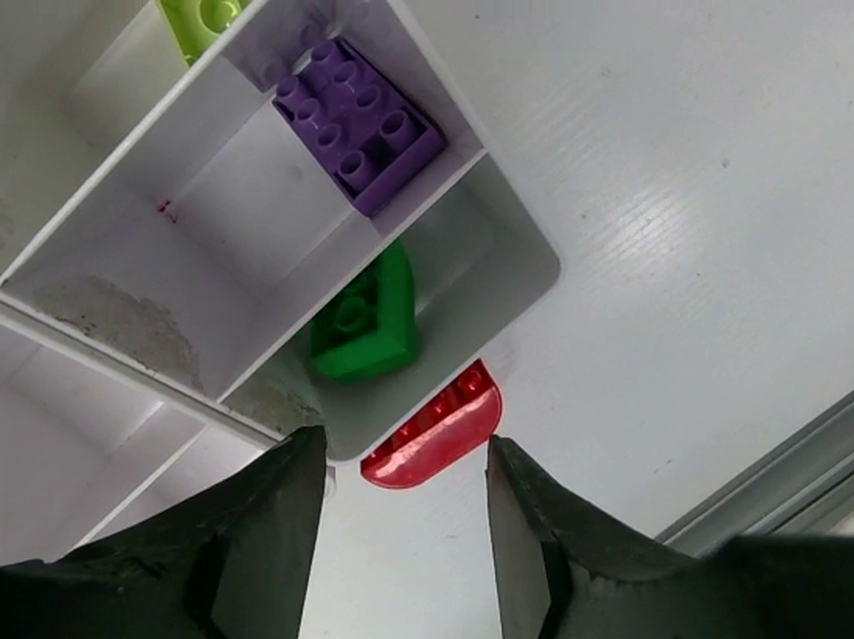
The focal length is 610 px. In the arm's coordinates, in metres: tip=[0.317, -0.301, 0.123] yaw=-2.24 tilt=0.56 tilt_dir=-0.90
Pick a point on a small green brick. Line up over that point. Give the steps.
Small green brick: pixel (367, 326)
Spot straight below the gripper: (384, 365)
Error right in the image ≈ -0.006 m
Error up in the image ≈ 0.013 m
Image right, in the arm's axes = (cos(yaw), sin(yaw)) = (cos(-2.24), sin(-2.24)) = (-0.620, -0.784)
Image up, in the arm's axes = (-sin(yaw), cos(yaw)) = (0.784, -0.620)
Move = error right · image right + error up · image up = -0.006 · (-0.620, -0.784) + 0.013 · (0.784, -0.620) = (0.014, -0.003) m
Target = tip + move = (0.317, -0.301) + (0.014, -0.003) = (0.331, -0.304) m
Distance to move = √(0.014² + (-0.003)²) = 0.014 m
Already lined up (within 0.02 m)? 0.014 < 0.02, so yes
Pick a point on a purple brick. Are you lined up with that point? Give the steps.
Purple brick: pixel (362, 131)
Spot straight below the gripper: (384, 365)
Error right in the image ≈ -0.006 m
Error up in the image ≈ 0.075 m
Image right, in the arm's axes = (cos(yaw), sin(yaw)) = (cos(-2.24), sin(-2.24)) = (-0.620, -0.784)
Image up, in the arm's axes = (-sin(yaw), cos(yaw)) = (0.784, -0.620)
Move = error right · image right + error up · image up = -0.006 · (-0.620, -0.784) + 0.075 · (0.784, -0.620) = (0.063, -0.042) m
Target = tip + move = (0.317, -0.301) + (0.063, -0.042) = (0.380, -0.343) m
Distance to move = √(0.063² + (-0.042)²) = 0.076 m
Lined up (within 0.02 m)? 0.076 ≥ 0.02, so no
